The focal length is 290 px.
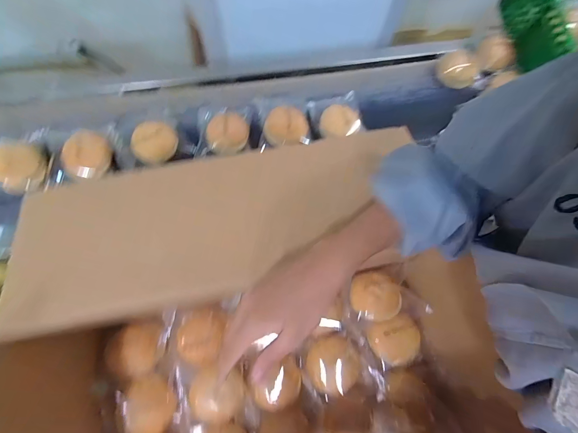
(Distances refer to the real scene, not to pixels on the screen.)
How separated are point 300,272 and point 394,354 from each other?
1.281 ft

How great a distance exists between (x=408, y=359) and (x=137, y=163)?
69.0 centimetres

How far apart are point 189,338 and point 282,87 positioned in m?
0.62

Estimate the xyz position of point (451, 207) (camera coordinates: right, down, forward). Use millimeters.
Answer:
(170, -9, 300)

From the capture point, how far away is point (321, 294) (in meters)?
0.26

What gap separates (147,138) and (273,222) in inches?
16.06

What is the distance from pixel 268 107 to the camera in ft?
2.28

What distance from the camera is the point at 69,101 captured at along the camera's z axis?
0.69m

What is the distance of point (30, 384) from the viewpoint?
52.5cm

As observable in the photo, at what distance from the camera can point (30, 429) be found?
1.553ft

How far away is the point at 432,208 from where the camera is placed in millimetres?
306

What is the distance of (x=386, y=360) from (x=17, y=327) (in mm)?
568

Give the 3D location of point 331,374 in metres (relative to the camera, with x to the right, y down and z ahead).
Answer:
(0.079, 0.299, 0.540)

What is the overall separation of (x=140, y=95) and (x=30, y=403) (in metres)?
0.67

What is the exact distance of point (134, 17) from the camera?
94.2 centimetres

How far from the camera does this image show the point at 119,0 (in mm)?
890

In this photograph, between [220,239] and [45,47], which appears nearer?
[220,239]

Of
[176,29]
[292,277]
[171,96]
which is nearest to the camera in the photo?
[292,277]

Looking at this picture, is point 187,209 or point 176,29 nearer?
point 187,209

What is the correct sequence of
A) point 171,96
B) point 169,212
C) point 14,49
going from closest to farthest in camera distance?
point 169,212 → point 171,96 → point 14,49

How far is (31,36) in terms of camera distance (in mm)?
1275

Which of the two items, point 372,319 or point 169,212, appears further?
point 372,319

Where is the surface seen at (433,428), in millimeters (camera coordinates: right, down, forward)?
(254, 371, 501)
